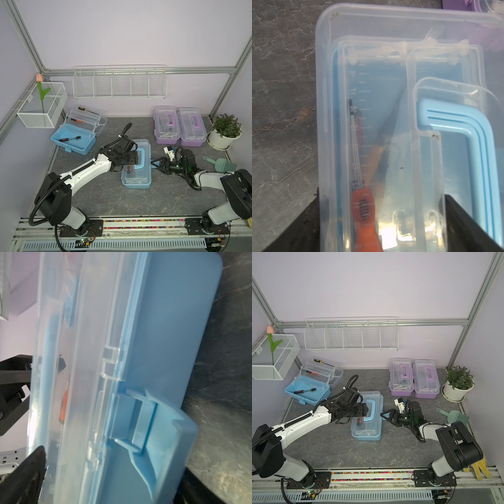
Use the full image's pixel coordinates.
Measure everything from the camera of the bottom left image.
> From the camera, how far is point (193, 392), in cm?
About 15.0 cm
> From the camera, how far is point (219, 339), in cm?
About 13.4 cm
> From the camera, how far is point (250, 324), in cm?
About 11.8 cm
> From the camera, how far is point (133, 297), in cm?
About 7.4 cm
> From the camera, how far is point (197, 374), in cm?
About 14.8 cm
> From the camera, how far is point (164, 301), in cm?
About 8.6 cm
